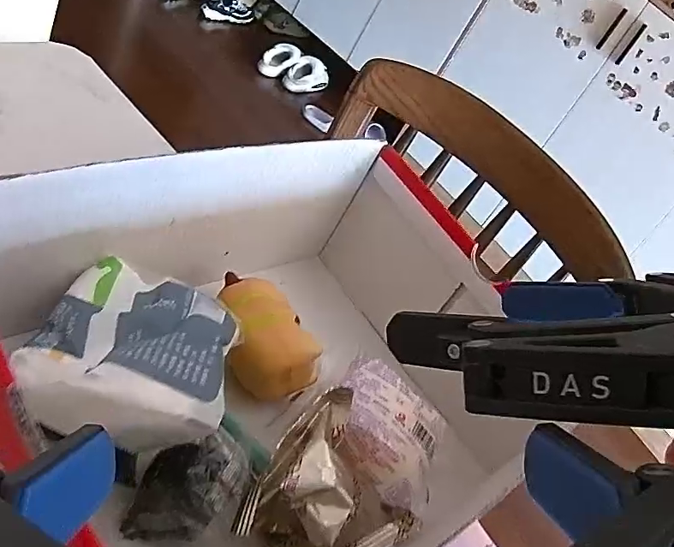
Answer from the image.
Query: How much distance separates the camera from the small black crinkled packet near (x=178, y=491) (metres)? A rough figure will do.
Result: Close to 0.26 m.
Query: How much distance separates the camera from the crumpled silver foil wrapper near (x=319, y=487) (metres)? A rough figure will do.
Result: Close to 0.27 m.
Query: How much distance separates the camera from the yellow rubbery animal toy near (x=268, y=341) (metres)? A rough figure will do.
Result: Close to 0.32 m.
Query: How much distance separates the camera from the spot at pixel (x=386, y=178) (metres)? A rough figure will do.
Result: Close to 0.40 m.
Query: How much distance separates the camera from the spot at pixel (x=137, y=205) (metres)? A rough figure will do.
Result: Close to 0.30 m.
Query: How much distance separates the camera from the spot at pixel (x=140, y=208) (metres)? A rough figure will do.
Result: Close to 0.31 m.
